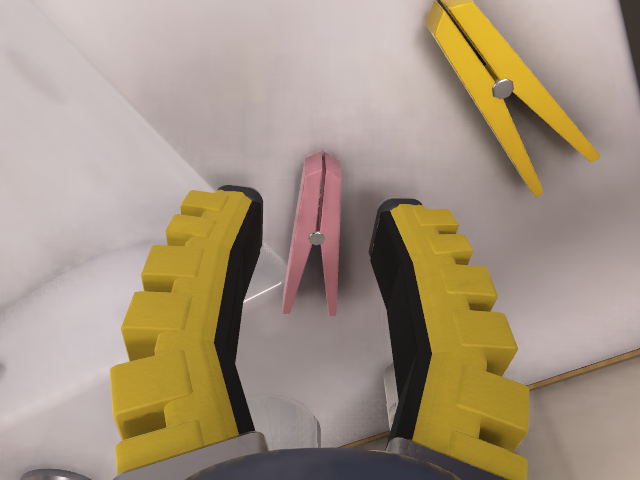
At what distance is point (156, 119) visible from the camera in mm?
140

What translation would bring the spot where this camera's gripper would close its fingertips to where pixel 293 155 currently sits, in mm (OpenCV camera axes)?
(-8, -31, 26)

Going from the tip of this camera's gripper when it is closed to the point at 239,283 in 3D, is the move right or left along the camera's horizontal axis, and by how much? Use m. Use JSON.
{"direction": "left", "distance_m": 0.018}

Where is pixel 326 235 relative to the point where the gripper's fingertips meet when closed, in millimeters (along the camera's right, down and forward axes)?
(3, -6, 33)

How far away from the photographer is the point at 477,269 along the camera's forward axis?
0.352 feet

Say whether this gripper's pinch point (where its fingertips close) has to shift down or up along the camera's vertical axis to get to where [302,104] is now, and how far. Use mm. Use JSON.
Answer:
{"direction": "up", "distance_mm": 44}

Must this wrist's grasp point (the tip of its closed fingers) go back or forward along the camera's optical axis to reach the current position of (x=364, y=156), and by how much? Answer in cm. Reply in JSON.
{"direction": "forward", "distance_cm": 2.6}

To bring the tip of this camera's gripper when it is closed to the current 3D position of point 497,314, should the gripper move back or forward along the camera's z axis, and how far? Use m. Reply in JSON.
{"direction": "back", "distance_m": 0.025}

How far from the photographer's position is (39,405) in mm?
241

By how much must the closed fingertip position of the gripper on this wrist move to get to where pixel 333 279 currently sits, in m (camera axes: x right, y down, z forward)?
(0.005, 0.010, 0.046)

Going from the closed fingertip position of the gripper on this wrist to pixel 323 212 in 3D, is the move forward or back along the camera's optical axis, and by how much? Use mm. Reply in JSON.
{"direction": "forward", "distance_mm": 26}

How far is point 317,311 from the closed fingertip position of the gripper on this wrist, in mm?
78

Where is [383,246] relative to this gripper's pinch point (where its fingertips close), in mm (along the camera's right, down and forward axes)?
(17, -3, 1)

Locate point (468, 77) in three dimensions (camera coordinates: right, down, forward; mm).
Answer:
(39, -42, 122)

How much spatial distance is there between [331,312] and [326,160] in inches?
2.52

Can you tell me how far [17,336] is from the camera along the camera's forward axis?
30.2 cm

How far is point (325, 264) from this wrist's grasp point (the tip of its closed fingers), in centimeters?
4.1

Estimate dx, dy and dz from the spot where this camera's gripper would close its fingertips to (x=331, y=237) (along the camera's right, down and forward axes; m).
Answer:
(0.004, -0.005, 0.033)
